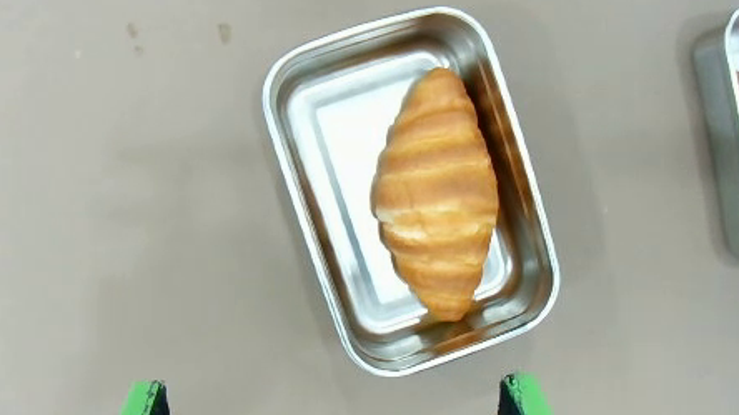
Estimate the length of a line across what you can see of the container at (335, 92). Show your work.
Real size ≈ 19.1 cm
Opposite edges: (362, 25), (464, 354)
Size in the image = √((464 − 362)² + (354 − 25)²) = 344 px
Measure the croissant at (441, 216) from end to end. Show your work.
Real size ≈ 12.5 cm
Opposite edges: (405, 99), (469, 304)
Size in the image = √((469 − 405)² + (304 − 99)²) = 215 px
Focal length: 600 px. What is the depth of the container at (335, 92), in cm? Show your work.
Depth = focal length × real size / size in the image = 600 × 19.1 / 344 = 33.3 cm
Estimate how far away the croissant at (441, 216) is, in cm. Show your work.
Depth = focal length × real size / size in the image = 600 × 12.5 / 215 = 34.9 cm
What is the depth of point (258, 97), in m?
0.36
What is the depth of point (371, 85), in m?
0.36
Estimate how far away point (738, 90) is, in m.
0.31
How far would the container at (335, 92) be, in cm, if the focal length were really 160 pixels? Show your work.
Depth = focal length × real size / size in the image = 160 × 19.1 / 344 = 8.9 cm
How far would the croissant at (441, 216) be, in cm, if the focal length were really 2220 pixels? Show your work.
Depth = focal length × real size / size in the image = 2220 × 12.5 / 215 = 129.1 cm
